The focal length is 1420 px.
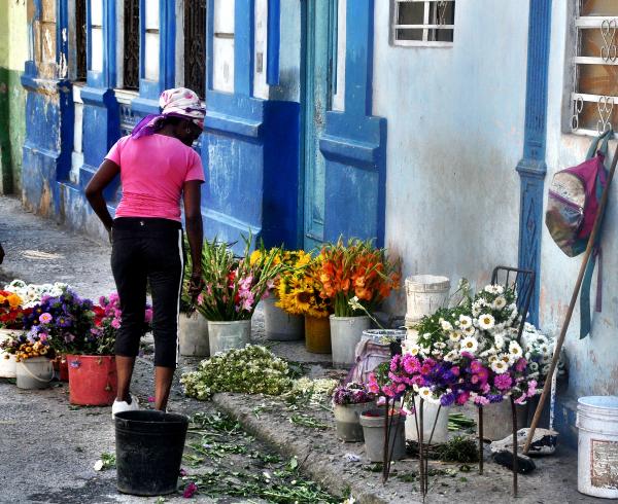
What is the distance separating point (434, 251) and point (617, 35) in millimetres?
2246

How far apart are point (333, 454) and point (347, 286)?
2.07 m

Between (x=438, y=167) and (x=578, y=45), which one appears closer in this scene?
(x=578, y=45)

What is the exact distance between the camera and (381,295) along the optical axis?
900cm

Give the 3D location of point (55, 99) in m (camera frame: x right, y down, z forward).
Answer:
(-2.96, -1.78, 16.58)

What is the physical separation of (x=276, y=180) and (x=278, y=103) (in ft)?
1.96

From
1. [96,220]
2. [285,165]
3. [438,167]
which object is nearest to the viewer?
[438,167]

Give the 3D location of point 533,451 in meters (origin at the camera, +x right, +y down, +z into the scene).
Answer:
(1.06, 0.94, 6.73)

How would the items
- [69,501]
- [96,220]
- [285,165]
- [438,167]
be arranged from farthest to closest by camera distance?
[96,220] > [285,165] > [438,167] > [69,501]

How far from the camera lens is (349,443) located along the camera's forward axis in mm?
7129

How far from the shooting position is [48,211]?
1686 cm

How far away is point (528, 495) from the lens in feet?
20.4

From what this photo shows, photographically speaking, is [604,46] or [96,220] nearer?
[604,46]

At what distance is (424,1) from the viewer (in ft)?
29.3

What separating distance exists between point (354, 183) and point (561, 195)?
3.13m

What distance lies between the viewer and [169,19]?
42.8 ft

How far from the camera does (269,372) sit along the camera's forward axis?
8258mm

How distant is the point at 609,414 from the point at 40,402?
3.53 metres

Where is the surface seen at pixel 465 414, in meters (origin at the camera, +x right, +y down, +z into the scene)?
(0.84, 0.87, 7.64)

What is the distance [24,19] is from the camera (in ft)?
59.8

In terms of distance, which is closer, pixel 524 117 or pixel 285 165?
pixel 524 117

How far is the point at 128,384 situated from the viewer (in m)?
7.50

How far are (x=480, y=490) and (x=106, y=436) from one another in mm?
2157
